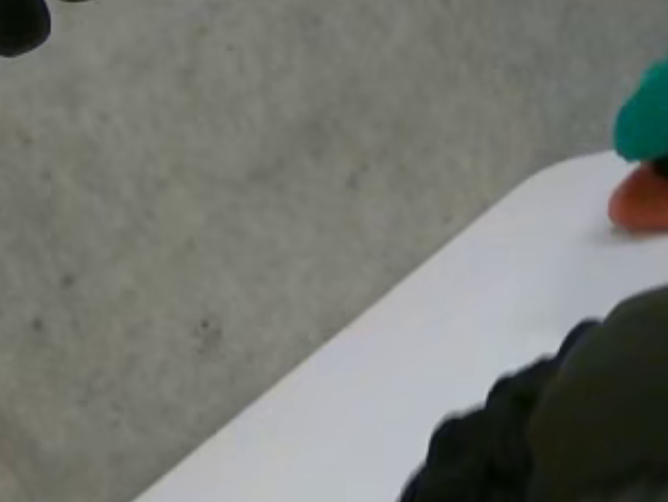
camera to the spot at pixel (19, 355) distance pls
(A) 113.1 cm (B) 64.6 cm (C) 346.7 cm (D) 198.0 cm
(B)
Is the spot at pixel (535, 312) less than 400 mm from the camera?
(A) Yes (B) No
(B)
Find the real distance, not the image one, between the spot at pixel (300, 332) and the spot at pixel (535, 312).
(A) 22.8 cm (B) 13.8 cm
(A)
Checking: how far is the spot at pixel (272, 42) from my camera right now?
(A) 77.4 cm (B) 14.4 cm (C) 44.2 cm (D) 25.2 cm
(A)
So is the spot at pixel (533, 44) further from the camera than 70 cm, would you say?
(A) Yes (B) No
(A)
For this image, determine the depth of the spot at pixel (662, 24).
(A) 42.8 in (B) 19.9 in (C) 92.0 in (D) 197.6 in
(A)
